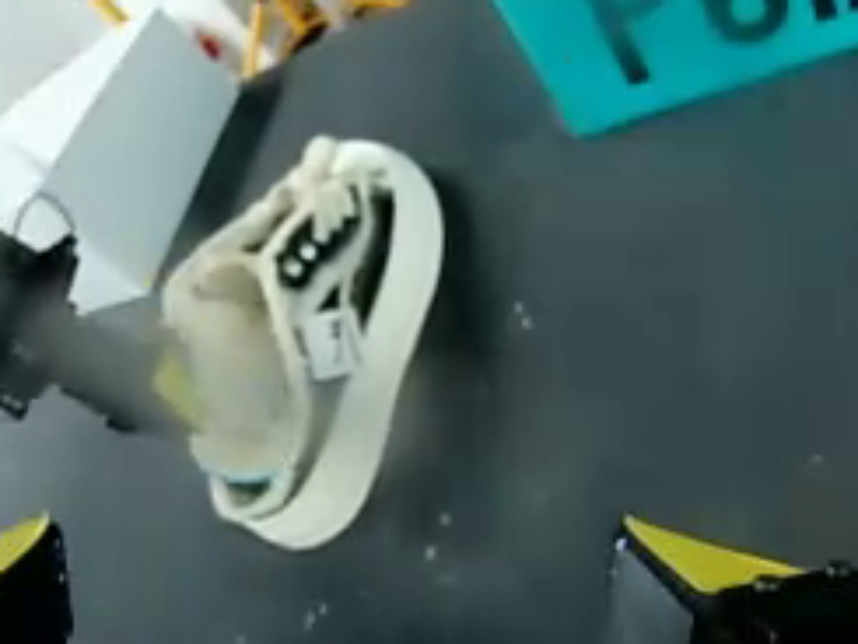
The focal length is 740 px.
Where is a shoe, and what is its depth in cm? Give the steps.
Position in the image: (295, 306)
Edge pixels: (167, 294), (404, 368)
Size in the image = sqrt((404 - 167)**2 + (368 - 294)**2) = 248 px
True size ~ 13.5 cm
Depth = focal length * true size / size in the image = 740 * 13.5 / 248 = 40.3 cm
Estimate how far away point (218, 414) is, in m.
0.366
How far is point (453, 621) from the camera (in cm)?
29.4
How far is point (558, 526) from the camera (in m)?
0.293
